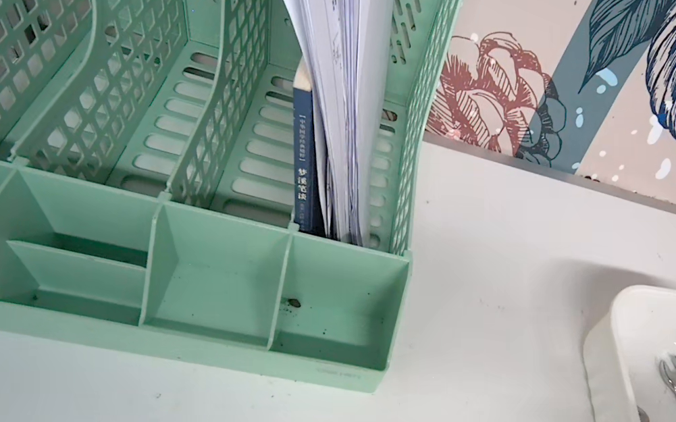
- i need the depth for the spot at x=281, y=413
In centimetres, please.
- ~33.3 cm
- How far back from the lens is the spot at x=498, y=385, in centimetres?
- ~36.1 cm
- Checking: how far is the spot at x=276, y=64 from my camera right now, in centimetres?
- ~54.3 cm
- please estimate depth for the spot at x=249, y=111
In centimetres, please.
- ~50.0 cm
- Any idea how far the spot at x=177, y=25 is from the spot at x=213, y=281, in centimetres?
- ~27.9 cm
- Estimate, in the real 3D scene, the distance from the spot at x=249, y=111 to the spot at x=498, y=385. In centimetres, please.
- ~34.7 cm
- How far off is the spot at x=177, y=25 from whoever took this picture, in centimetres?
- ~52.1 cm
